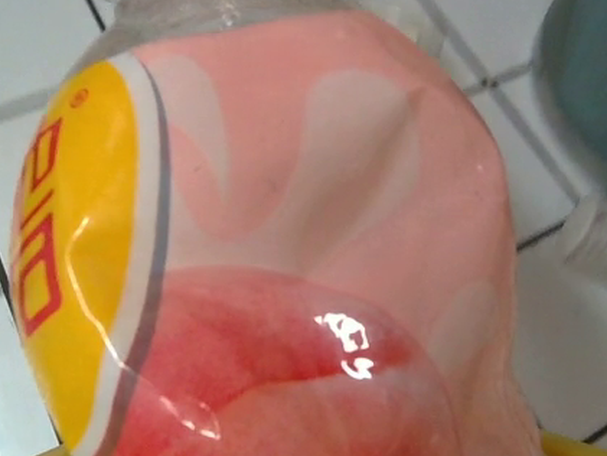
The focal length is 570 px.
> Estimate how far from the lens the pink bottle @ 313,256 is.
Looks like 6.1 cm.
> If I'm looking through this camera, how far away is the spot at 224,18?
Roughly 6.8 cm from the viewpoint.
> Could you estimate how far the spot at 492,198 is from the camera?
Depth: 6.7 cm.
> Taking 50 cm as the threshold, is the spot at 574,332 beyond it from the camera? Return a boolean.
False
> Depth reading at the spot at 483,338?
That's 6.3 cm.
